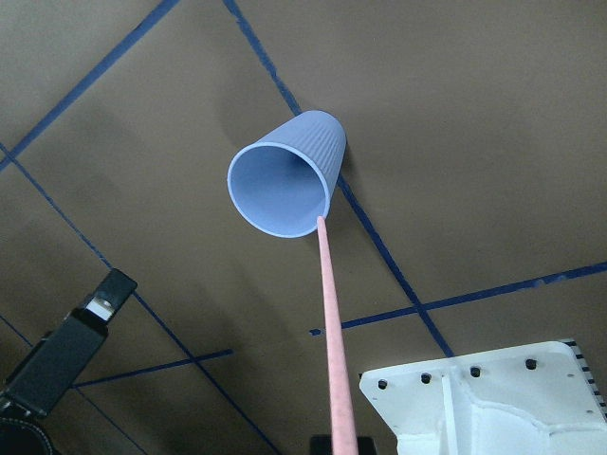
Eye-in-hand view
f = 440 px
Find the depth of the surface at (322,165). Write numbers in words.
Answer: thirty-two centimetres
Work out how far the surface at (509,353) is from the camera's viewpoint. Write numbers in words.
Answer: forty-eight centimetres
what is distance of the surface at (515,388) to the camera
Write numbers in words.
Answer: forty-nine centimetres
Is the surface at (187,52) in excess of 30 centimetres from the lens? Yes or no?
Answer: yes
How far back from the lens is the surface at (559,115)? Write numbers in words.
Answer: thirty-four centimetres
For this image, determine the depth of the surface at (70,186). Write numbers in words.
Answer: fifty-seven centimetres
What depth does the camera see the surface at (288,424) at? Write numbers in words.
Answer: seventy-two centimetres
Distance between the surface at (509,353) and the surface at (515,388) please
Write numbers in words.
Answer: five centimetres
